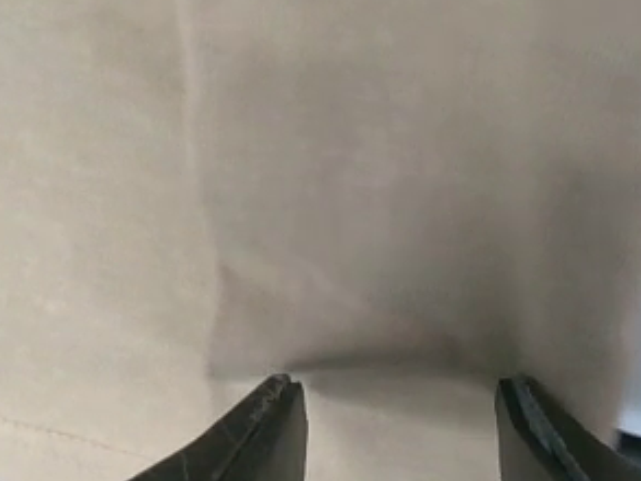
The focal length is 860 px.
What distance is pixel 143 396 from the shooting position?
0.574 ft

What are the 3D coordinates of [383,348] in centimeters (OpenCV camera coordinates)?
(1.1, 1.9, 14.8)

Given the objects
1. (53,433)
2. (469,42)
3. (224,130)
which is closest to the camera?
(469,42)

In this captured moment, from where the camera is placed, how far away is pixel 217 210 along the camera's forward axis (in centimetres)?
14.6

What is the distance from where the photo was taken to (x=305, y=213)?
0.457ft

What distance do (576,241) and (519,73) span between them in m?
0.027

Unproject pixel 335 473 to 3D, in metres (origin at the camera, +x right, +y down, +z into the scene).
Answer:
(0.003, 0.046, 0.167)

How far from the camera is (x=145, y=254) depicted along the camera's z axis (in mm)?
156

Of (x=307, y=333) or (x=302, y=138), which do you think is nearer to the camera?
(x=302, y=138)

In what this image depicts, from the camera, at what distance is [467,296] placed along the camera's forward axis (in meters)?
0.135

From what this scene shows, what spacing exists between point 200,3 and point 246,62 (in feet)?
0.033

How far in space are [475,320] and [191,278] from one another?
0.052m

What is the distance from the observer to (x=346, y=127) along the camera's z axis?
0.418 feet

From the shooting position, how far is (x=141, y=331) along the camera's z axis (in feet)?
0.541

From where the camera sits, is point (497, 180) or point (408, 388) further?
point (408, 388)

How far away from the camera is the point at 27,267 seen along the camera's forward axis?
165 mm

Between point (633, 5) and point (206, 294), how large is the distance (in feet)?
0.292

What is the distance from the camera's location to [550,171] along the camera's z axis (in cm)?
11.8

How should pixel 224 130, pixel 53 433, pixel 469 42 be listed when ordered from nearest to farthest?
pixel 469 42, pixel 224 130, pixel 53 433

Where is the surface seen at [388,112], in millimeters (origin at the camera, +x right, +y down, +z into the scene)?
(10, -18, 123)

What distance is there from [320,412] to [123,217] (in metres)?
0.050

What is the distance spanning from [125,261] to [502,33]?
8.1cm

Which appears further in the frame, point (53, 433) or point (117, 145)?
point (53, 433)
